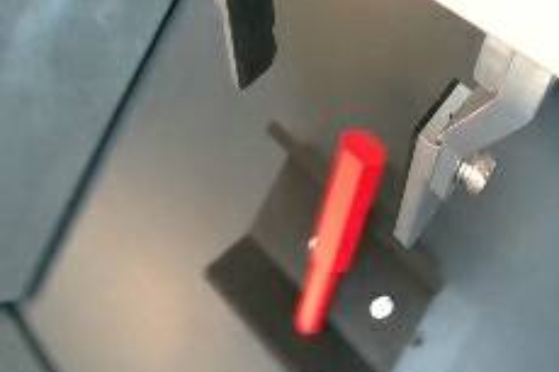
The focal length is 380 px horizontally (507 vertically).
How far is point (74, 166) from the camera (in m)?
0.31
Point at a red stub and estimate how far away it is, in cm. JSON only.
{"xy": [360, 161], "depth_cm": 17.1}
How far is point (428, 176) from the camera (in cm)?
10.6
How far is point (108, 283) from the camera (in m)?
0.31
